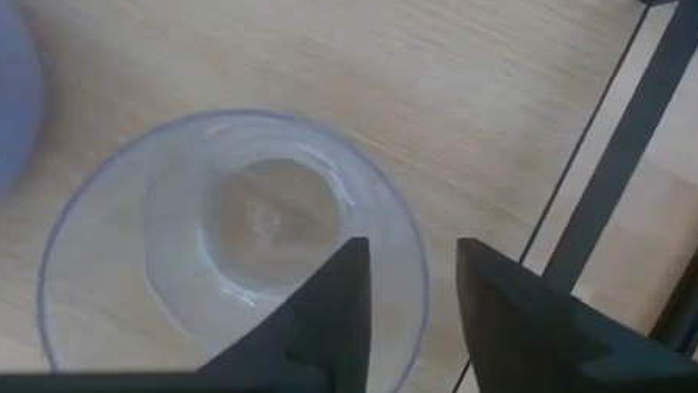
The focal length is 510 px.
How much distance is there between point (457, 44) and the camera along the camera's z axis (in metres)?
0.319

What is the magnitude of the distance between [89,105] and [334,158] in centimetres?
15.4

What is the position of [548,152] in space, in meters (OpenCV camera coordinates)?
(0.132, -0.029, 0.329)

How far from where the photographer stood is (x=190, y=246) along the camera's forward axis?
1.060ft

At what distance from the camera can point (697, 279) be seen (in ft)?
1.087

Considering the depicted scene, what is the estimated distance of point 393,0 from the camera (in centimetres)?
31.4

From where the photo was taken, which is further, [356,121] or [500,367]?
[356,121]

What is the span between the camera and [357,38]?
317 mm

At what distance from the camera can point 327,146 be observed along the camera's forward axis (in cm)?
31.8

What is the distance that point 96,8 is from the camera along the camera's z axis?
0.310m

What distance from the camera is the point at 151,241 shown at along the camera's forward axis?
0.324 m

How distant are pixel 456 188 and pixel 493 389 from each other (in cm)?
25.3

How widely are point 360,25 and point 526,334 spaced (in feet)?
0.906

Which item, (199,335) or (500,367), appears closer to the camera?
(500,367)

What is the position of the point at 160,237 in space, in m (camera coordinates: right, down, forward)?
(-0.118, 0.025, 0.323)

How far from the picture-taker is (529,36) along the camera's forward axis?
0.319m

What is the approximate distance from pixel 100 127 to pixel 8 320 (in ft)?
0.451

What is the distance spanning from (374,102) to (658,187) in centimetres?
20.2

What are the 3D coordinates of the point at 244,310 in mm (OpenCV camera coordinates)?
(-65, 72, 325)

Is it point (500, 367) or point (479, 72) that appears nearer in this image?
point (500, 367)

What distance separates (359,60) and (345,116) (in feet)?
0.120
